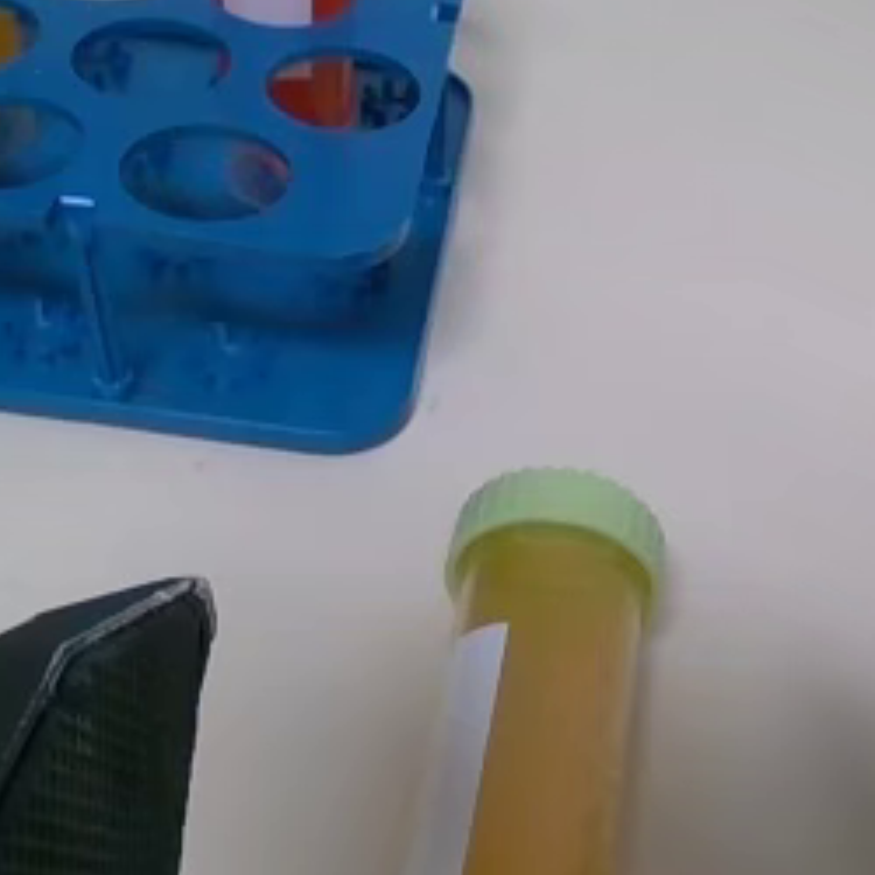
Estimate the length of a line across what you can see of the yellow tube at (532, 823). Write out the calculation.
True size ≈ 2.8 cm
Endpoints: (413, 804), (620, 838)
Size in the image = √((620 - 413)² + (838 - 804)²) = 210 px
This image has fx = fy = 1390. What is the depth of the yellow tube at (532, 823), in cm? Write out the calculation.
Distance = focal length · true size / size in the image = 1390 · 2.8 / 210 = 18.5 cm
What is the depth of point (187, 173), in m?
0.242
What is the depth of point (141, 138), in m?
0.232
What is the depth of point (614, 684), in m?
0.198
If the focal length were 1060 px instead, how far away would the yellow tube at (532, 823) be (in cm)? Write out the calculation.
Distance = focal length · true size / size in the image = 1060 · 2.8 / 210 = 14.1 cm
